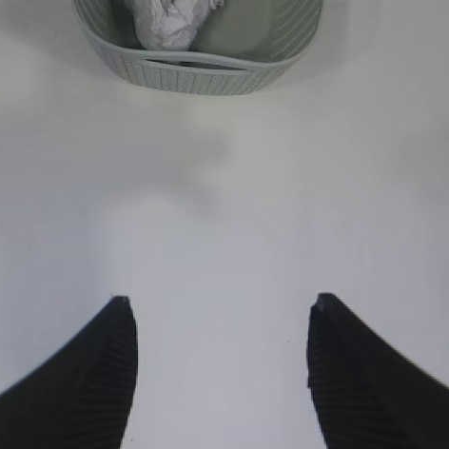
What's the approach distance from the fingertips to the basket at (205, 71)? Roughly is fine. Write numbers in words. -> twenty centimetres
In the eye-in-hand camera, how far vertically is the basket at (205, 71) from the gripper's approach line? Roughly is fine. Write numbers in words. -> up three centimetres
